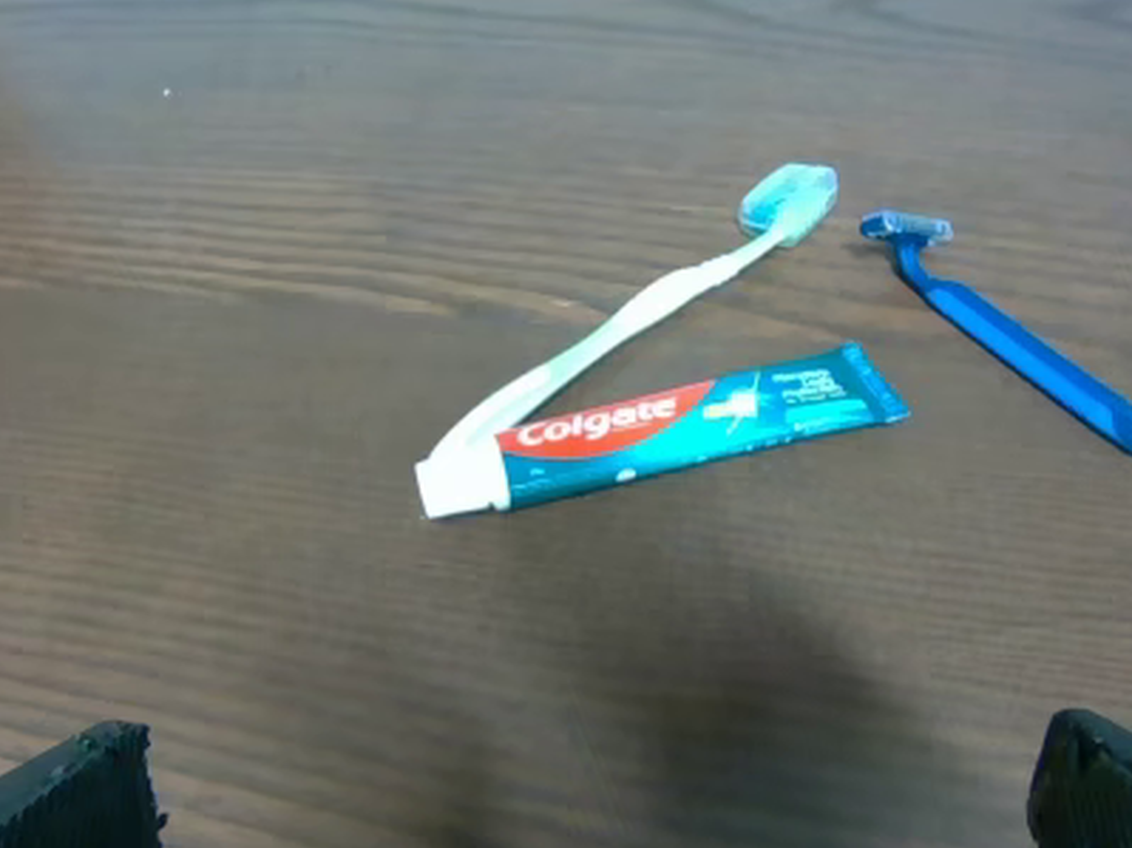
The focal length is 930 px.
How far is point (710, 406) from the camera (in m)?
0.269
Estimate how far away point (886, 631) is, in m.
0.238
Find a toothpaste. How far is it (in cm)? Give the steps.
Location: (727, 415)
Edges: (422, 486), (883, 380)
Span in the image = sqrt((883 - 422)^2 + (486 - 380)^2) = 473 px
Physical span ≈ 14.3 cm
Distance from the camera = focal length * physical span / span in the image = 930 * 14.3 / 473 = 28.1 cm
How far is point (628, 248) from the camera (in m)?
0.342
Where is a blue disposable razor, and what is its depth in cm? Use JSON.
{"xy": [912, 231], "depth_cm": 32.4}
